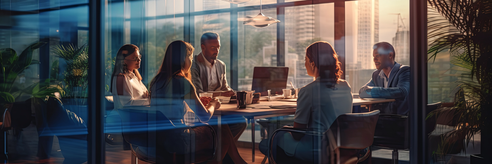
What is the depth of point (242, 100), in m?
2.533
